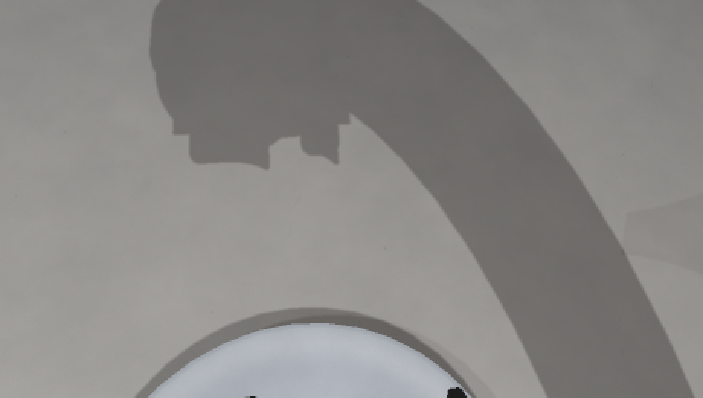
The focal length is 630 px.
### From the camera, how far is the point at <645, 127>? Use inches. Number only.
19.2

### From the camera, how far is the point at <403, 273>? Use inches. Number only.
16.0

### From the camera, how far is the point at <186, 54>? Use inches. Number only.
19.2

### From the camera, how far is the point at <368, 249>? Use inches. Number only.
16.3

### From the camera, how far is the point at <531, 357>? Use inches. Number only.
15.0

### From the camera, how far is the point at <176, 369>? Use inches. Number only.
14.4

